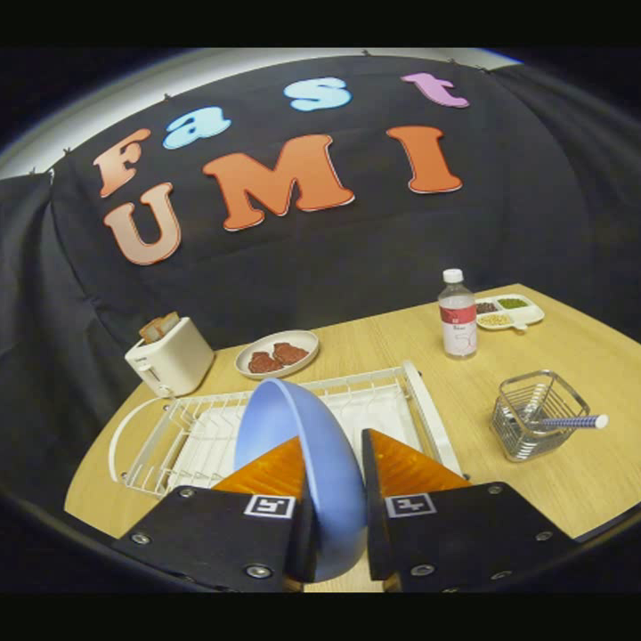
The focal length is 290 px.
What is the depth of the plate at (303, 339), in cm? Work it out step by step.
Real size ~ 19.9 cm
Edge pixels: (238, 371), (317, 339)
Size in pixels = sqrt((317 - 238)**2 + (371 - 339)**2) = 85 px
Depth = focal length * real size / size in pixels = 290 * 19.9 / 85 = 67.9 cm
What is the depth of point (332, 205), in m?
0.660
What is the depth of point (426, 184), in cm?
62.3
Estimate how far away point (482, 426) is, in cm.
32.3
